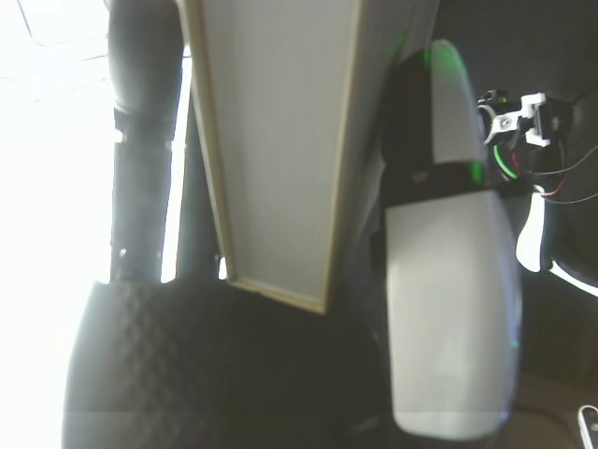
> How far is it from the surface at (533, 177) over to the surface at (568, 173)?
About 76 millimeters apart.
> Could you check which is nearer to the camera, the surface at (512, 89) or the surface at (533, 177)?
The surface at (533, 177) is in front.
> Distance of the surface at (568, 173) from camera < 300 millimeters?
No.
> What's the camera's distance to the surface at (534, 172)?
About 456 millimeters.
